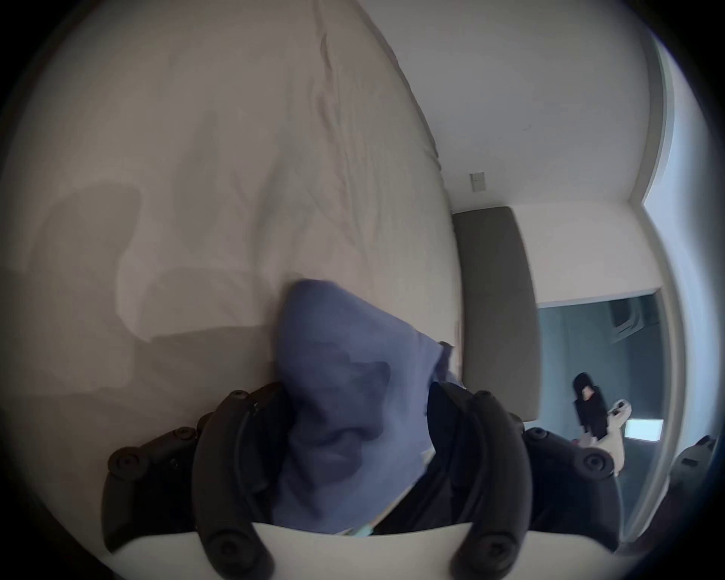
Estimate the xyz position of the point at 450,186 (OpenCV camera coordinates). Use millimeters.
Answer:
(639, -758, 1360)

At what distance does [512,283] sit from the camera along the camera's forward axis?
1.11 m

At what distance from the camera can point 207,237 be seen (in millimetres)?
72

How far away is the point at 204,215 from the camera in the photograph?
70mm

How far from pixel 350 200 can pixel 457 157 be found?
4.547ft

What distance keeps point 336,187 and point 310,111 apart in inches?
2.74

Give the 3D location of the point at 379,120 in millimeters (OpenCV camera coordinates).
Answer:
(27, -270, 270)

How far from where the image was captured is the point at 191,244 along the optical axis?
6.5 centimetres

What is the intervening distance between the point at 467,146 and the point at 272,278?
1.48 m

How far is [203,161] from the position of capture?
6.6cm

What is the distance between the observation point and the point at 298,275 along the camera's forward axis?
0.12 meters

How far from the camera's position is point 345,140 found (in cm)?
17.6

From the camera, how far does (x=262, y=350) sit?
101mm

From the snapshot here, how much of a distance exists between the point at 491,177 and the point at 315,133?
1574 mm

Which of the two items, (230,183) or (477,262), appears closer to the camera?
(230,183)

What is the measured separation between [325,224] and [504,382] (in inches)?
48.05

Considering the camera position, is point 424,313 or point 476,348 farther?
point 476,348

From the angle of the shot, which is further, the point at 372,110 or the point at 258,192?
the point at 372,110

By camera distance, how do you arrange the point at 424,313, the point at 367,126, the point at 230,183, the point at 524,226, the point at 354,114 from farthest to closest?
1. the point at 524,226
2. the point at 424,313
3. the point at 367,126
4. the point at 354,114
5. the point at 230,183

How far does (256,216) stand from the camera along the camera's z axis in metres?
0.10

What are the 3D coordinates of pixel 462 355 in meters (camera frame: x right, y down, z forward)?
(0.562, 0.362, 1.090)

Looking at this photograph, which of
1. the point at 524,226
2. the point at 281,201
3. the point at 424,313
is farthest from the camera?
the point at 524,226

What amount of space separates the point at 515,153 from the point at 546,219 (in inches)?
22.62
